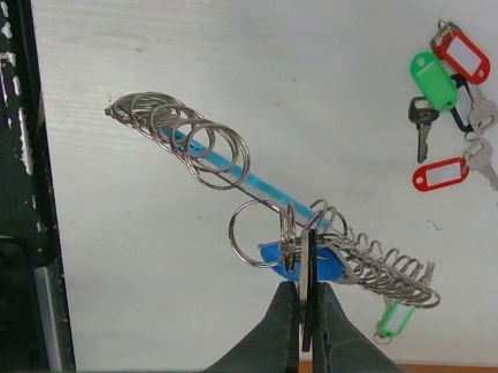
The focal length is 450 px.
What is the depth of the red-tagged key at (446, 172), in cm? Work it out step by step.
Physical span ≈ 4.7 cm
Endpoints: (413, 181), (468, 167)
Apparent span = sqrt((468 - 413)^2 + (181 - 167)^2) = 57 px
Depth = focal length * physical span / apparent span = 450 * 4.7 / 57 = 37.1 cm
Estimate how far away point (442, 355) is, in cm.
45.6
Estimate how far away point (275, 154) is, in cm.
34.6
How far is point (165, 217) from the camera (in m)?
0.35
